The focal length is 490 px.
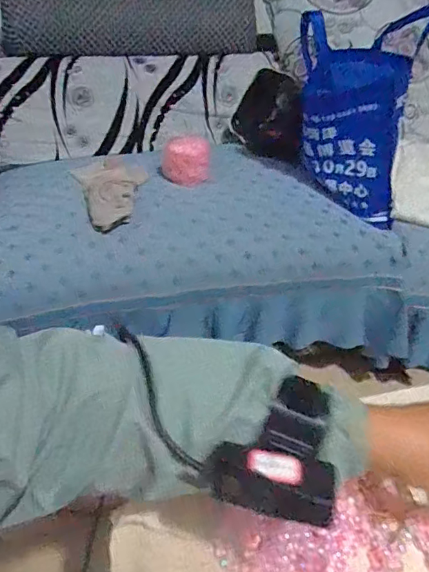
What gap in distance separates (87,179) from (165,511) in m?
0.864

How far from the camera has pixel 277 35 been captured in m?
1.542

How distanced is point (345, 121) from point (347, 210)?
0.205 m

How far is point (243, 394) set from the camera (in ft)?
1.030

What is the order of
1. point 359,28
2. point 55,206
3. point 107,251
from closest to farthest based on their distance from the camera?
point 107,251, point 55,206, point 359,28

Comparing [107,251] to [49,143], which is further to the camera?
[49,143]

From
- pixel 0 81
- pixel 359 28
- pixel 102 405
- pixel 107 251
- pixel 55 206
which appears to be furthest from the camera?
pixel 359 28

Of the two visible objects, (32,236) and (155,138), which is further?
(155,138)

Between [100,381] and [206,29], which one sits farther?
[206,29]

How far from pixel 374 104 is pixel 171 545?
35.81 inches

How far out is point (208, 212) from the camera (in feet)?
3.456

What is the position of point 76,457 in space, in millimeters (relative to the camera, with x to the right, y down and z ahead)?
(-87, 108, 307)

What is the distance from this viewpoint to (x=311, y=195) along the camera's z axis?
1156mm

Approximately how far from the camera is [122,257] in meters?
0.941

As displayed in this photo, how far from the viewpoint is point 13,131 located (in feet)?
4.214

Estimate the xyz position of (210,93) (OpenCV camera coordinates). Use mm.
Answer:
(-11, -565, 1399)

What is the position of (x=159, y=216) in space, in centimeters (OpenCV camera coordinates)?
(-11.8, -15.0, 103.7)

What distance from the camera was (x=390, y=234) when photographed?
1.115 metres

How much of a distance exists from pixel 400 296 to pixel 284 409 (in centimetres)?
87.4

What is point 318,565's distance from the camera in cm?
37.0

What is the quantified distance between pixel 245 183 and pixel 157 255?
333mm

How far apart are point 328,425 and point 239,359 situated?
0.228ft

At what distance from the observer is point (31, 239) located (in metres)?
0.967
